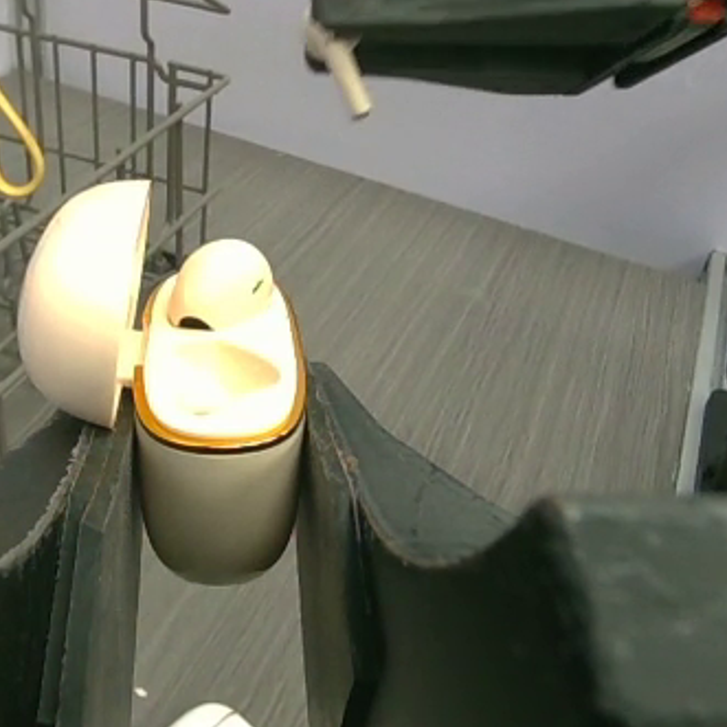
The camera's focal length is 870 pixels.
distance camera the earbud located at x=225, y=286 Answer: Approximately 11.6 centimetres.
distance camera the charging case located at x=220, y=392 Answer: Approximately 10.9 centimetres.
